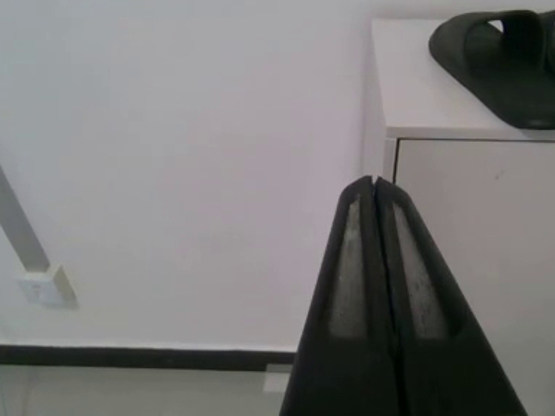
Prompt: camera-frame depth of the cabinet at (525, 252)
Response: 36.4 cm.

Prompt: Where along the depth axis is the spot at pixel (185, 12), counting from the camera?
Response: 52.5 cm.

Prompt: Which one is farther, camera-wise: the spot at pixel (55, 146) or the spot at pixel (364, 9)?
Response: The spot at pixel (55, 146).

